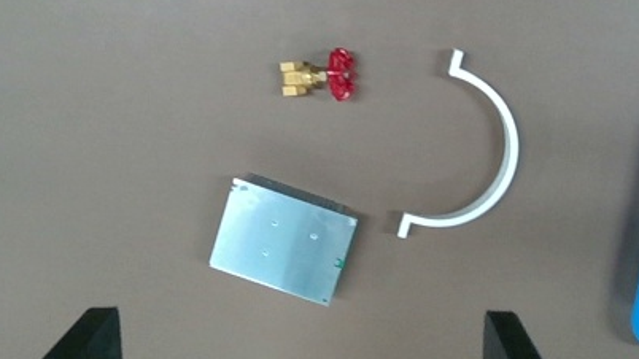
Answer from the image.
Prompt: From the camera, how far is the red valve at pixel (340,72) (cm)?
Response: 59.4

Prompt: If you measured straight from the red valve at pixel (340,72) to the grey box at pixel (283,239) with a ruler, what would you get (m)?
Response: 0.178

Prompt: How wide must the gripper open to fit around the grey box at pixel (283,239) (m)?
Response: 0.132

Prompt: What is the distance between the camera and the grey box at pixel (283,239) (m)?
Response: 0.622

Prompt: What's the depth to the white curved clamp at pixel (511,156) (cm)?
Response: 60.8

